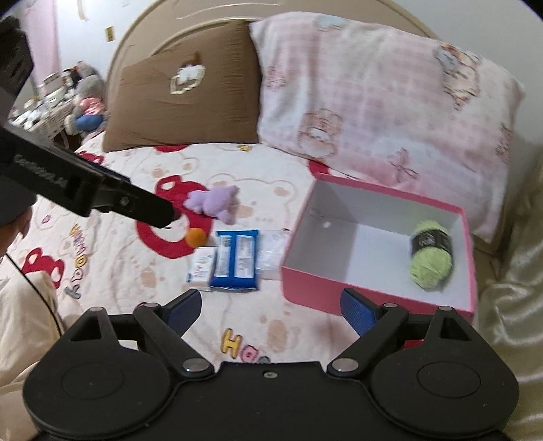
- Determine whether pixel 130,226 or pixel 181,287 is closer to the camera. Use a full sentence.
- For pixel 130,226 versus pixel 181,287, closer to the camera is pixel 181,287.
- I'd like to know which is nearer the camera: pixel 394,401 or pixel 360,118. Use a full sentence.
- Between pixel 394,401 and pixel 360,118, the one that comes first in depth is pixel 394,401.
- how far away is pixel 394,401 from pixel 181,287
Use a full sentence.
- Between pixel 181,287 and pixel 394,401, the distance is 0.444 metres.
- Check the photo: how much farther is pixel 257,288 than pixel 404,326? Use a full sentence.
- Pixel 257,288 sits deeper in the scene than pixel 404,326, by 0.346 metres.
- Depth estimate for pixel 211,170, please. Use a full sentence.
- From the lens, pixel 211,170 is about 0.632 metres away.
